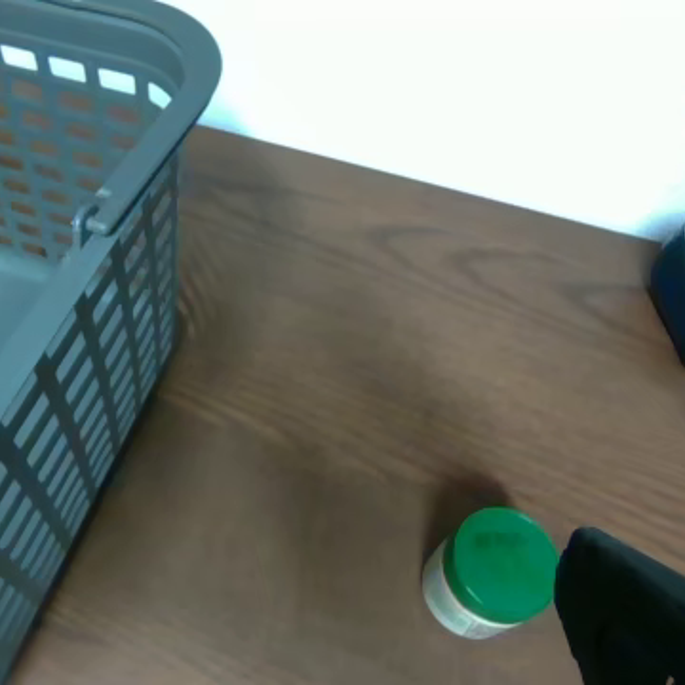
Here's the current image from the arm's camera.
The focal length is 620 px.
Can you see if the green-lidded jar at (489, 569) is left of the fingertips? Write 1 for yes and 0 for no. 0
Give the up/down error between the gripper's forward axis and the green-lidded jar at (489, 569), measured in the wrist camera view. 21.6 centimeters down
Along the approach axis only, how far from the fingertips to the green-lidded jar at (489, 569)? 20.4 centimeters
